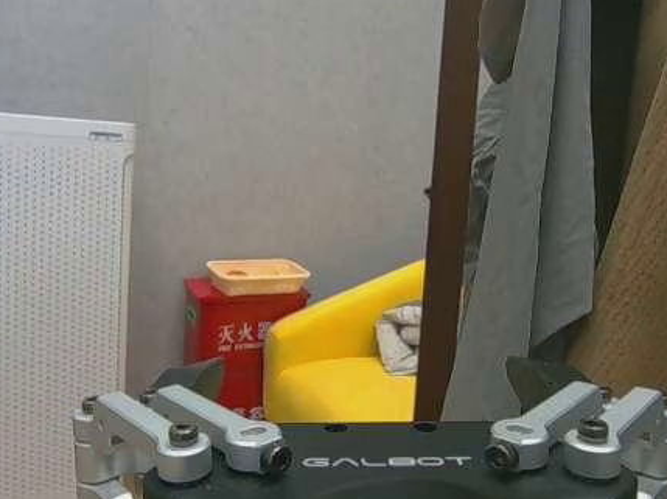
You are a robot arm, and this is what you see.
the yellow chair located at x=341, y=369 distance from viewpoint (m):
1.82
the point at x=247, y=50 / the point at x=296, y=373 distance (m):
1.00
